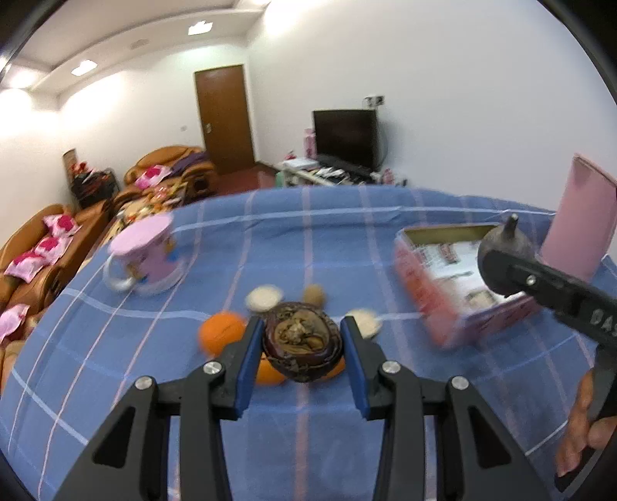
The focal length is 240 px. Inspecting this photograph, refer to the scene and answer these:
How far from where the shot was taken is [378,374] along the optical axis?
71 mm

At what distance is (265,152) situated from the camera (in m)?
3.733

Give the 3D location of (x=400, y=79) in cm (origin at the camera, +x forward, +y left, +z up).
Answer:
(106.7, -62.6, 117.6)

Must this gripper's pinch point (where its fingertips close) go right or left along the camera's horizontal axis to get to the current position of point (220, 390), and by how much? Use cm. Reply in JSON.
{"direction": "left", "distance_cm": 2.6}

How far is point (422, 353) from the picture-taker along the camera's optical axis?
0.601 ft

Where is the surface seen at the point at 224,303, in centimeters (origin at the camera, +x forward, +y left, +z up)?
(25.4, 8.7, -4.6)

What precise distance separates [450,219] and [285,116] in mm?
3027

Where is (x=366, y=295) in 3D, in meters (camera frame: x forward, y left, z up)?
(0.253, -0.072, -0.035)

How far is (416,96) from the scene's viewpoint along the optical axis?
40.89 inches

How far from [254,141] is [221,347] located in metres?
4.573

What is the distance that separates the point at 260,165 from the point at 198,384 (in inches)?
183.72

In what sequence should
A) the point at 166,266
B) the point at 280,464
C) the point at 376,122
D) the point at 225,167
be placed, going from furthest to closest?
the point at 225,167
the point at 376,122
the point at 166,266
the point at 280,464

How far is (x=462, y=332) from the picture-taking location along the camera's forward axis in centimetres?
15.4

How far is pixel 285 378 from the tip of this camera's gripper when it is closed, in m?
0.068

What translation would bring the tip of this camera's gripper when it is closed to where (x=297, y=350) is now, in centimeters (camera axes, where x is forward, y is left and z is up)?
(-3.6, 0.1, -0.2)

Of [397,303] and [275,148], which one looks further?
[275,148]

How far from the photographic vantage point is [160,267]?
27.4 cm

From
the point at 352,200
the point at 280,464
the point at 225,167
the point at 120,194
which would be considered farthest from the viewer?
the point at 225,167

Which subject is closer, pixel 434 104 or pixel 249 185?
pixel 434 104

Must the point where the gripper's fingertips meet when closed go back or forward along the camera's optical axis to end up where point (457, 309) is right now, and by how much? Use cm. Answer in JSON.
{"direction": "forward", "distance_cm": 2.3}

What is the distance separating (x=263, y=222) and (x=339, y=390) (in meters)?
0.253

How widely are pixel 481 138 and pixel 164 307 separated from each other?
1.389 m

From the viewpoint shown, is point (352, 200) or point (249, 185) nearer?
point (352, 200)

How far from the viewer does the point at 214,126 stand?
136.26 inches

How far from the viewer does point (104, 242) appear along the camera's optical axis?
125.1cm

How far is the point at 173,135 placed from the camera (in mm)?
3166

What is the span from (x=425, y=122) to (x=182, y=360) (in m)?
1.544
